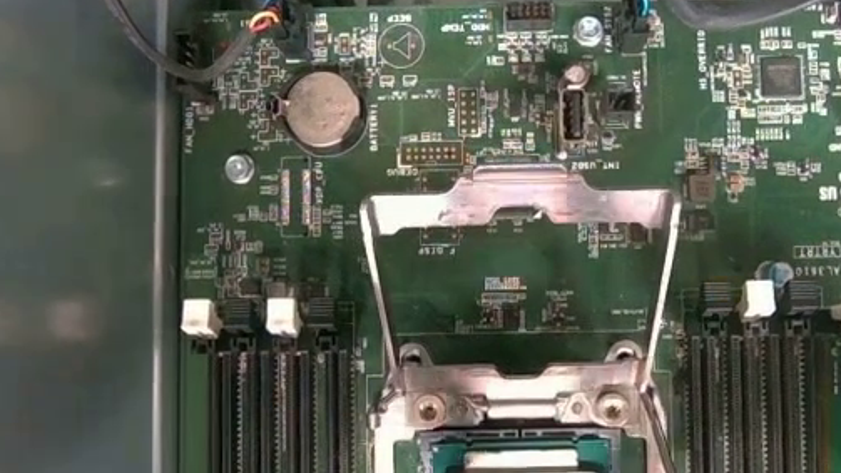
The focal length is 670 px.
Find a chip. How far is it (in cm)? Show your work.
Location: (779, 71)
Opposite edges: (759, 76), (801, 76)
Size in the image = 801 - 759 = 42 px
True size ≈ 1.1 cm
Distance from the camera = focal length * true size / size in the image = 670 * 1.1 / 42 = 17.5 cm
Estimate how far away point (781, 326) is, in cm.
16.9
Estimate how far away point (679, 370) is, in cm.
17.3
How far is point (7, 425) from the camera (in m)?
0.119
